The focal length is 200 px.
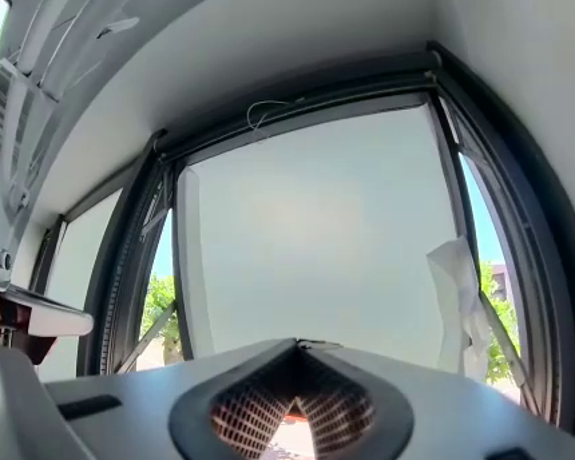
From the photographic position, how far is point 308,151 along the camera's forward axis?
0.515 m

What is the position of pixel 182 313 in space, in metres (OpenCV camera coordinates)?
(-0.338, 0.264, 0.577)

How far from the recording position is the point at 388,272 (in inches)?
16.14

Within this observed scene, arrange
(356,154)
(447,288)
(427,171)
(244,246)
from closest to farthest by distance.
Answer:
(447,288), (427,171), (356,154), (244,246)

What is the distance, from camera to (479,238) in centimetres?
30.4

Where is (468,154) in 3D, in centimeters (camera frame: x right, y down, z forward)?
(36.0, -15.6, 30.6)

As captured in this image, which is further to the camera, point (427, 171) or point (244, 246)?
point (244, 246)

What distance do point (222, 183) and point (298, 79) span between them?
0.360 metres

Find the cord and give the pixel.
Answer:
(269, 108)

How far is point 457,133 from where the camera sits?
1.053 ft

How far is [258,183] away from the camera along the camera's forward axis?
21.90 inches

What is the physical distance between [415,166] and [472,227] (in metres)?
0.189

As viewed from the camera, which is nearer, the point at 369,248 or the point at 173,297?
the point at 369,248

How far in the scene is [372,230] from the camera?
43.5 cm

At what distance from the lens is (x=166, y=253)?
0.596 meters

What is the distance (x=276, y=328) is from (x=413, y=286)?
35.1 centimetres

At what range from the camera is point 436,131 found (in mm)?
385

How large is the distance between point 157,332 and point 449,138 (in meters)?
0.904
